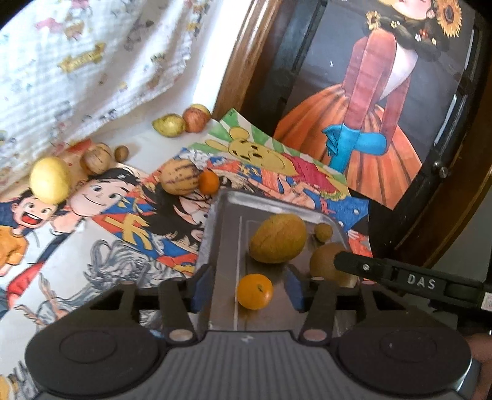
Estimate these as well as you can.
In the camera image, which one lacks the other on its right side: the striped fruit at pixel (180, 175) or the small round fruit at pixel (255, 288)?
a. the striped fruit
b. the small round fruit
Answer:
b
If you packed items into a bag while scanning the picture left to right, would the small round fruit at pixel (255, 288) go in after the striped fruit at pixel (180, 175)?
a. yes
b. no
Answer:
a
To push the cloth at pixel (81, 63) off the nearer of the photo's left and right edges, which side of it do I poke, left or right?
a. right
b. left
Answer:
a
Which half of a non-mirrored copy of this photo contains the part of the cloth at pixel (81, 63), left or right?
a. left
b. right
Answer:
a
